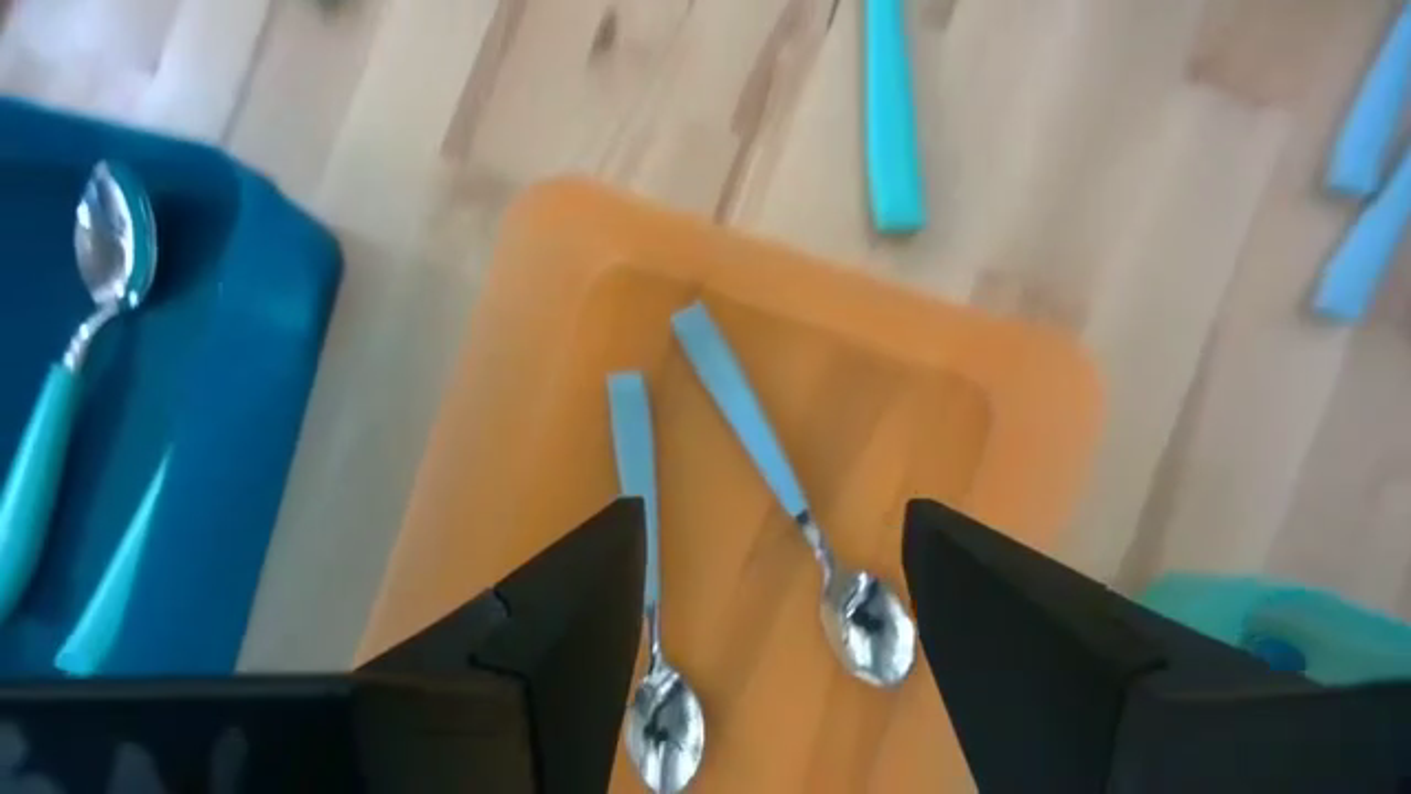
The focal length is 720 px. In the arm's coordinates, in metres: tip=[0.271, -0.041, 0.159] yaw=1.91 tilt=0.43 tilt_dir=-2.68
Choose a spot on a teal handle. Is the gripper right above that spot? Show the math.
Teal handle: pixel (36, 466)
Spot straight below the gripper: (764, 486)
Error right in the image: about -0.294 m
Error up in the image: about 0.007 m
Image right, in the arm's axes = (cos(yaw), sin(yaw)) = (cos(1.91), sin(1.91)) = (-0.333, 0.943)
Image up, in the arm's axes = (-sin(yaw), cos(yaw)) = (-0.943, -0.333)
Move = error right * image right + error up * image up = -0.294 * (-0.333, 0.943) + 0.007 * (-0.943, -0.333) = (0.091, -0.280) m
Target = tip + move = (0.271, -0.041) + (0.091, -0.280) = (0.362, -0.321) m
Length of the move = sqrt(0.091^2 + (-0.280)^2) = 0.294 m
Lined up (within 0.02 m)? 0.294 >= 0.02, so no
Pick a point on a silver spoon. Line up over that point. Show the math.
Silver spoon: pixel (869, 629)
Spot straight below the gripper: (764, 486)
Error right in the image: about 0.038 m
Error up in the image: about -0.052 m
Image right, in the arm's axes = (cos(yaw), sin(yaw)) = (cos(1.91), sin(1.91)) = (-0.333, 0.943)
Image up, in the arm's axes = (-sin(yaw), cos(yaw)) = (-0.943, -0.333)
Move = error right * image right + error up * image up = 0.038 * (-0.333, 0.943) + (-0.052) * (-0.943, -0.333) = (0.036, 0.053) m
Target = tip + move = (0.271, -0.041) + (0.036, 0.053) = (0.307, 0.012) m
Length of the move = sqrt(0.036^2 + 0.053^2) = 0.064 m
Lined up before the move (within 0.02 m)? 0.064 >= 0.02, so no
